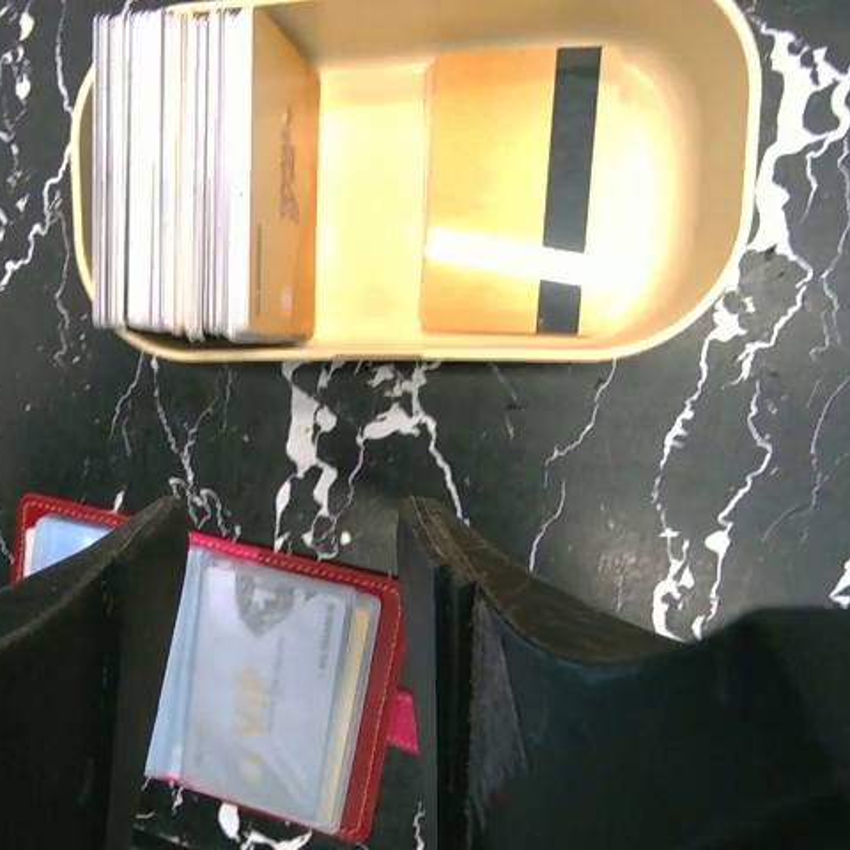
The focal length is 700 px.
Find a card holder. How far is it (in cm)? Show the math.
Pixel: (372, 712)
Endpoints: (265, 814), (322, 562)
Size in the image = √((322 - 265)² + (814 - 562)²) = 258 px
Physical size ≈ 9.9 cm
Depth = focal length × physical size / size in the image = 700 × 9.9 / 258 = 26.9 cm
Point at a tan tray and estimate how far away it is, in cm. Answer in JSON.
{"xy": [672, 199], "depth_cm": 21.0}
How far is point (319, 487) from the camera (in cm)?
25.1
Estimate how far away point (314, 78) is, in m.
0.22
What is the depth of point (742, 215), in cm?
18.6
